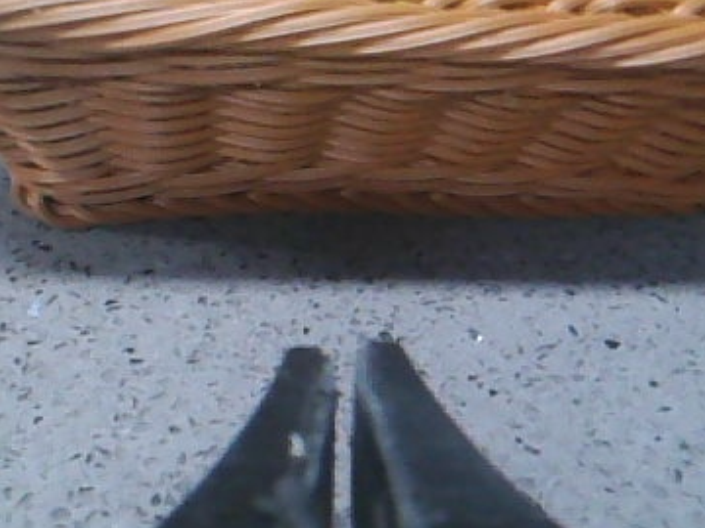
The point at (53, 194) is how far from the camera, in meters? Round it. 0.19 m.
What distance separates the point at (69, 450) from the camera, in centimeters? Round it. 16 cm.
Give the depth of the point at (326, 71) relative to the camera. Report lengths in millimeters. 155 mm.
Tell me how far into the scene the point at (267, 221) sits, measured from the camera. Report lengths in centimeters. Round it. 21 cm.
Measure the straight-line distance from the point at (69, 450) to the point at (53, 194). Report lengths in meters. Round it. 0.05 m.
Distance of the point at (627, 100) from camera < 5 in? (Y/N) N.
